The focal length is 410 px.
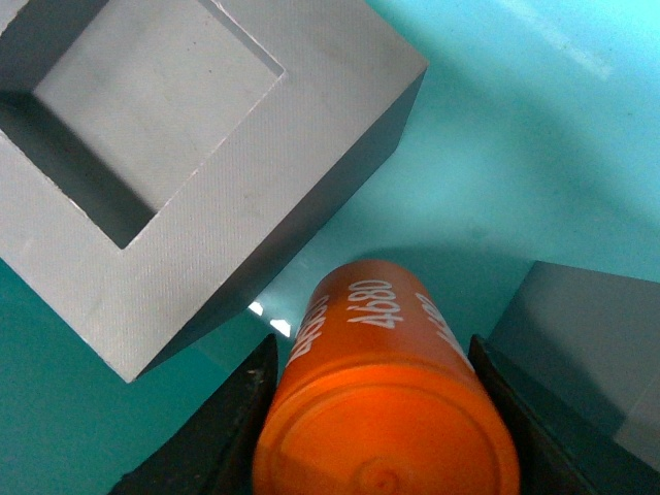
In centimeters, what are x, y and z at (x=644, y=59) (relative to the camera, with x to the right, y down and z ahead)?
(11.6, -7.2, 15.1)

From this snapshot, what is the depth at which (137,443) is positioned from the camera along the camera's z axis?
4.49 inches

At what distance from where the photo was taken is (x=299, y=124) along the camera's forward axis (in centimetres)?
8.2

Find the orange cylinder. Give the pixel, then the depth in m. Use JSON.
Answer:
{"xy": [386, 413], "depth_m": 0.067}

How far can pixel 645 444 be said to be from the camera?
79 millimetres

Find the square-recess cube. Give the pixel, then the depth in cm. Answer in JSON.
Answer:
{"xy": [175, 155], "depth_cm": 9.8}

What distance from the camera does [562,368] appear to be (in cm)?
10.2

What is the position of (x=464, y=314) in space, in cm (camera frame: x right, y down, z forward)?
(5.2, 2.4, 16.1)

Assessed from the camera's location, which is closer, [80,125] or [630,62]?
[80,125]

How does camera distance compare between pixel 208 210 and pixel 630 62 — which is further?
pixel 630 62

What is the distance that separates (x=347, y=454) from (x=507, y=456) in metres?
0.027

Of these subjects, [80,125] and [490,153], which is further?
[490,153]

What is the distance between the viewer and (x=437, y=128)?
158mm

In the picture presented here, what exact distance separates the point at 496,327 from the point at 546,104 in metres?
0.087

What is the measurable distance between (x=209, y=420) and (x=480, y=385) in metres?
0.048

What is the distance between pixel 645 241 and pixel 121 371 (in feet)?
0.591

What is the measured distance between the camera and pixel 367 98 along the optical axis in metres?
0.081

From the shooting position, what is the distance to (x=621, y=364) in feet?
0.284

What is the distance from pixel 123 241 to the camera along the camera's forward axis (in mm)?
88
